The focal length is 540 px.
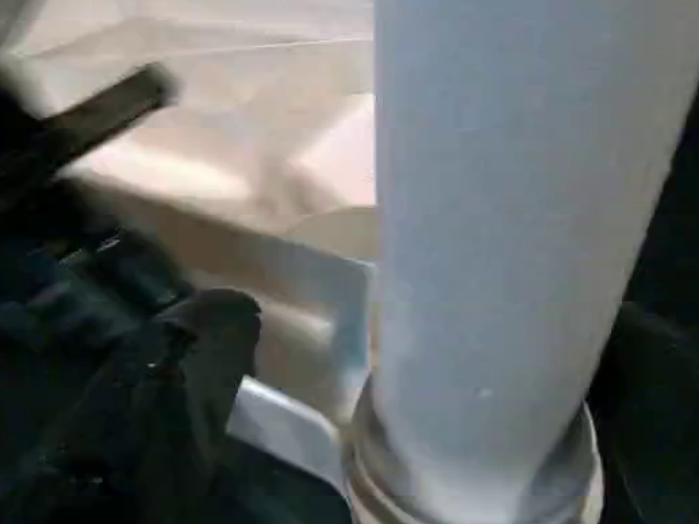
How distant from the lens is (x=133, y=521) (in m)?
0.061

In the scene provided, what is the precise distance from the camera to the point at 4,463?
0.546 feet

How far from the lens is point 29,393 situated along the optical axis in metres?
0.186

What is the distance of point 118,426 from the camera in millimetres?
64

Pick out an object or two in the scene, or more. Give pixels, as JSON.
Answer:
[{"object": "leaning leg", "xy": [509, 204]}]

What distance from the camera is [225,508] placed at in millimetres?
150

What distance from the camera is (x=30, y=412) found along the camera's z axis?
0.180 meters

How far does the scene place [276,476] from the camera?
156 mm

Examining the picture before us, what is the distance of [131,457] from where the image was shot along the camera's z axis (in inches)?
2.46
